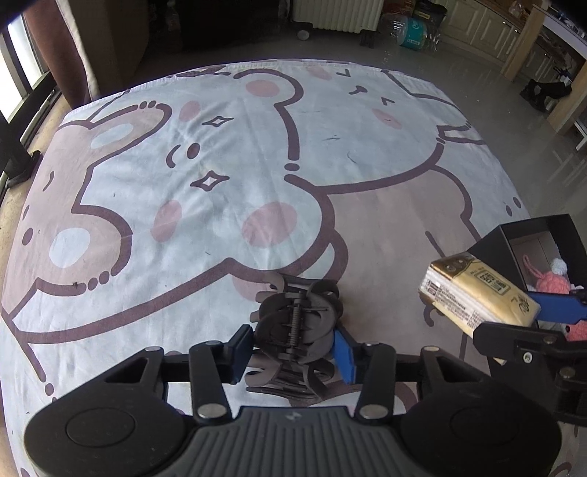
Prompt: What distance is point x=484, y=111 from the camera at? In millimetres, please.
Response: 747 mm

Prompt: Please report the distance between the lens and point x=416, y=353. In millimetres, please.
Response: 201 mm

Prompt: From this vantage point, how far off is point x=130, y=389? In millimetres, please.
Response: 62 mm

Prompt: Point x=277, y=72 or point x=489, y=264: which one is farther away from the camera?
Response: point x=277, y=72

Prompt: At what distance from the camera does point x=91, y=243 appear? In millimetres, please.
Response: 216 mm

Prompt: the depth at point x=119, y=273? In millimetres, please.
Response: 207 mm

